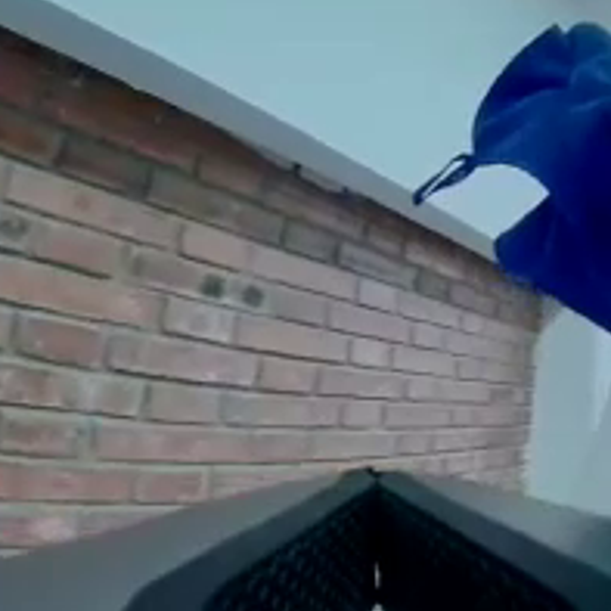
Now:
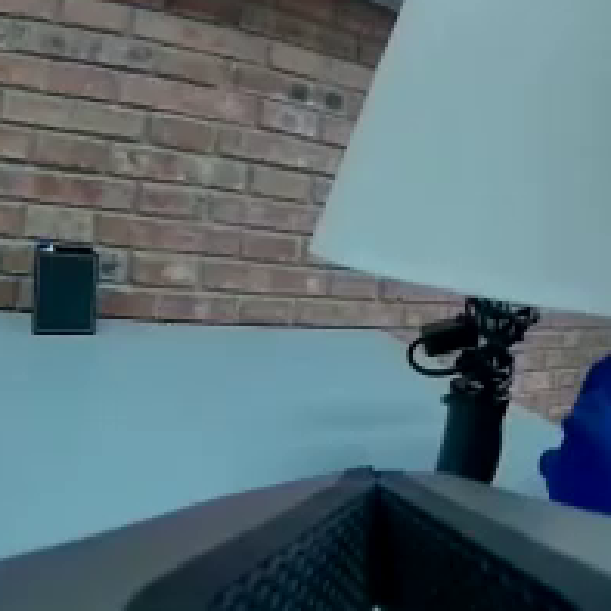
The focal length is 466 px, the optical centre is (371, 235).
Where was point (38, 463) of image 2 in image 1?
out of view
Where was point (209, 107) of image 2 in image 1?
[98, 304]
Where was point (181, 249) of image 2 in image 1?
[54, 498]
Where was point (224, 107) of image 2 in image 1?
[118, 305]
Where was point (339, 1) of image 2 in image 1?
[267, 175]
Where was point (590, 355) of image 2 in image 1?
hidden
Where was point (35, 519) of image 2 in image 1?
out of view
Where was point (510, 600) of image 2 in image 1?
on the gripper
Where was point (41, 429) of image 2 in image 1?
out of view
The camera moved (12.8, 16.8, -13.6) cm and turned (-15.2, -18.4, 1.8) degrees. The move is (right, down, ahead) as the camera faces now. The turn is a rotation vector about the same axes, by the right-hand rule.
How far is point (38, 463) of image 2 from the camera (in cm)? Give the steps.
Same point in image 1: out of view, so can't triangulate
Estimated depth ≈ 32.1 cm
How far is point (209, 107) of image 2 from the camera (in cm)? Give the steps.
Same point in image 1: (98, 304)
Lens distortion: too large to triangulate
Estimated depth ≈ 79.6 cm
